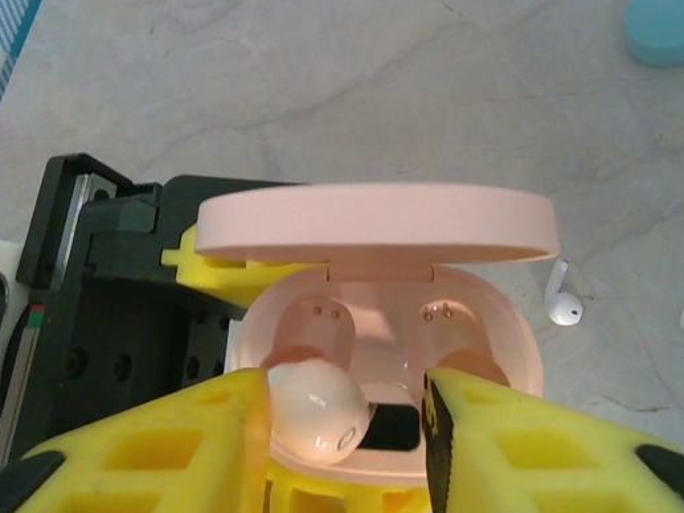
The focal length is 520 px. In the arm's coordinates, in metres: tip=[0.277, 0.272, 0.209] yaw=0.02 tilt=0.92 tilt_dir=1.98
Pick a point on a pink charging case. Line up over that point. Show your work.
Pink charging case: pixel (380, 307)
Spot straight below the gripper: (363, 396)
Gap right in the picture ≈ 0.001 m
Gap up in the picture ≈ 0.017 m
Picture right, in the arm's axes = (cos(yaw), sin(yaw)) = (cos(0.02), sin(0.02)) = (1.000, 0.020)
Picture up, in the arm's axes = (-sin(yaw), cos(yaw)) = (-0.020, 1.000)
Move = gap right × picture right + gap up × picture up = 0.001 × (1.000, 0.020) + 0.017 × (-0.020, 1.000) = (0.001, 0.017) m
New position = tip + move = (0.277, 0.272) + (0.001, 0.017) = (0.278, 0.289) m
Distance to move = √(0.001² + 0.017²) = 0.017 m
Lined up to begin with (within 0.02 m)? 0.017 < 0.02, so yes
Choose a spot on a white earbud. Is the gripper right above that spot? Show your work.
White earbud: pixel (562, 304)
Spot straight below the gripper: (363, 396)
Gap right in the picture ≈ 0.025 m
Gap up in the picture ≈ 0.042 m
Picture right, in the arm's axes = (cos(yaw), sin(yaw)) = (cos(0.02), sin(0.02)) = (1.000, 0.020)
Picture up, in the arm's axes = (-sin(yaw), cos(yaw)) = (-0.020, 1.000)
Move = gap right × picture right + gap up × picture up = 0.025 × (1.000, 0.020) + 0.042 × (-0.020, 1.000) = (0.024, 0.043) m
New position = tip + move = (0.277, 0.272) + (0.024, 0.043) = (0.301, 0.315) m
Distance to move = √(0.024² + 0.043²) = 0.049 m
Lined up (within 0.02 m)? 0.049 ≥ 0.02, so no
